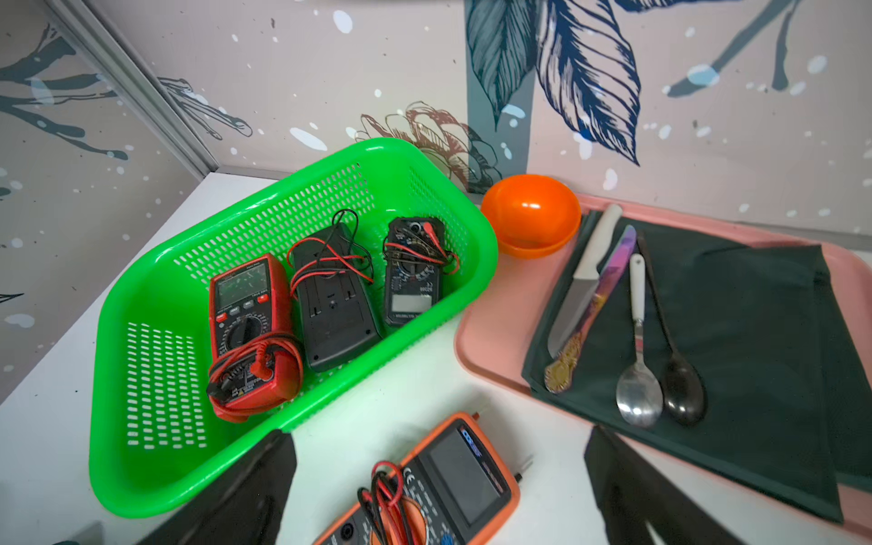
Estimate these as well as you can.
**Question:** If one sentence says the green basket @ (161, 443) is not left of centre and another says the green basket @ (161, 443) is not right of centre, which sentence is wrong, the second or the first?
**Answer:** The first.

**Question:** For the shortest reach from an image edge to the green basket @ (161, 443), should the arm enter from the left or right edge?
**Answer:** Left.

